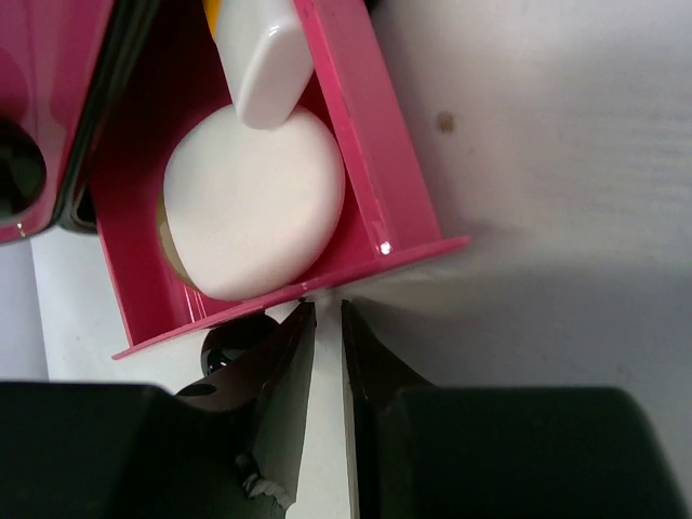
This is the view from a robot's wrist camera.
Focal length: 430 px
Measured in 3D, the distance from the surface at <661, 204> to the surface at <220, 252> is 118 millimetres.
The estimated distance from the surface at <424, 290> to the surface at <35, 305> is 793 millimetres.
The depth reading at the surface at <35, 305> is 701 millimetres.
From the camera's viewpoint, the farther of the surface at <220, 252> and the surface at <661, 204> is the surface at <220, 252>.
